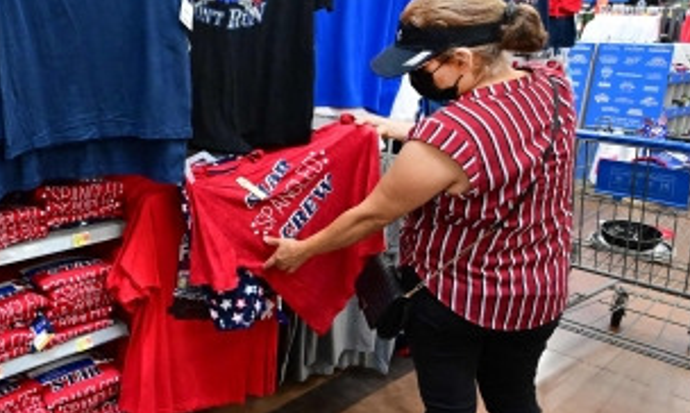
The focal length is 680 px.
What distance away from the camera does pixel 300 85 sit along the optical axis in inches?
102

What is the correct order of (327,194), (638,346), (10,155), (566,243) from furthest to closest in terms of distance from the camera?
(638,346) → (327,194) → (566,243) → (10,155)

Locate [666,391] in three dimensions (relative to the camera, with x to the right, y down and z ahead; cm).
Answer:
(162, 95, 399)

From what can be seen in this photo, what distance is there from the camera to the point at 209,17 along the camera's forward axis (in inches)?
91.9

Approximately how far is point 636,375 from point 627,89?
15.4 feet

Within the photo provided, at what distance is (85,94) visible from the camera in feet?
6.52

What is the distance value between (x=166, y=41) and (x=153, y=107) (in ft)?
0.70

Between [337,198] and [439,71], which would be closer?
[439,71]

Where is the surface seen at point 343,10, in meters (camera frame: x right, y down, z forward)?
(-0.02, -0.83, 2.91)

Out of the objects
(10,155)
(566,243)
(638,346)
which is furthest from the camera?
(638,346)

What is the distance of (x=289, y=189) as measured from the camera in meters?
2.58

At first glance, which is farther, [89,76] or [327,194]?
[327,194]

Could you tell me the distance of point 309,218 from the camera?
105 inches

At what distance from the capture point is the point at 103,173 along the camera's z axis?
2156 millimetres

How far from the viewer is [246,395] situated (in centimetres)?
304

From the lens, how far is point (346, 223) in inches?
83.3

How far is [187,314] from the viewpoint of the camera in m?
2.60

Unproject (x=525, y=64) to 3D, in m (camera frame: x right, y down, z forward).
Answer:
(0.53, -0.43, 2.20)

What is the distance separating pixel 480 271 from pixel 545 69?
2.04ft

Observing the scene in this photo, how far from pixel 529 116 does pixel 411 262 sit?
0.58 meters

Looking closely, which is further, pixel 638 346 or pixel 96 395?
pixel 638 346

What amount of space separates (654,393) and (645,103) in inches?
186

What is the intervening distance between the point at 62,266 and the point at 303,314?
97cm
